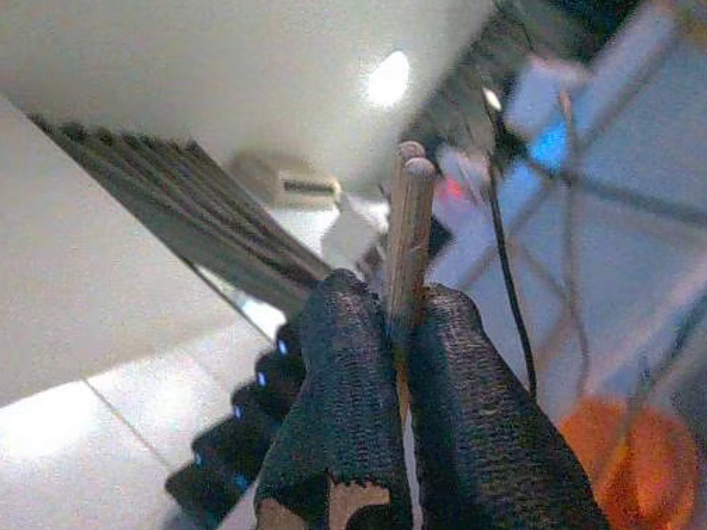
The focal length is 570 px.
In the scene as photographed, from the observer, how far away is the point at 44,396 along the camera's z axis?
86.1cm

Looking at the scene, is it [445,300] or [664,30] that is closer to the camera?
[445,300]

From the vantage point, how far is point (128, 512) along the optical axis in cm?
79.1

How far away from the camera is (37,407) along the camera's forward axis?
33.05 inches

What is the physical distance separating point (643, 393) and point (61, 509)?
0.727 meters

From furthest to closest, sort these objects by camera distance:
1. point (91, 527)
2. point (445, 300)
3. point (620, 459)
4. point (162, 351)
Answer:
point (162, 351), point (91, 527), point (620, 459), point (445, 300)

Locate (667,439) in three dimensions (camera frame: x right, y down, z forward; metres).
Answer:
(0.218, 0.122, 0.387)

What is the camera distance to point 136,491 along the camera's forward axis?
0.825m

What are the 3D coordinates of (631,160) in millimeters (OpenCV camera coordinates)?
(247, -92, 501)

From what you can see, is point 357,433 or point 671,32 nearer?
point 357,433

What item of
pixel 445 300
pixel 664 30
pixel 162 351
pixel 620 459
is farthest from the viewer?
pixel 162 351

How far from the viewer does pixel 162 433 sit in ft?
3.054

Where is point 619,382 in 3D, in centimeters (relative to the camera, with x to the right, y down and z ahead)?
(24.9, 11.0, 52.3)

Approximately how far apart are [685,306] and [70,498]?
0.786m

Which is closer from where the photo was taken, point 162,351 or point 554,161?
point 554,161

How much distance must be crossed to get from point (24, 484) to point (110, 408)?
18.4 centimetres

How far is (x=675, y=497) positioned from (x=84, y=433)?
31.54 inches

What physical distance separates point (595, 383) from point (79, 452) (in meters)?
0.718

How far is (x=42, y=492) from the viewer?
29.32 inches

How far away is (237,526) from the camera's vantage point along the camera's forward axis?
0.709 meters

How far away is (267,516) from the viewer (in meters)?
0.059

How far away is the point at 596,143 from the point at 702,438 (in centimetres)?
26.2

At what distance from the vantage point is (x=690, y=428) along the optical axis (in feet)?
1.307
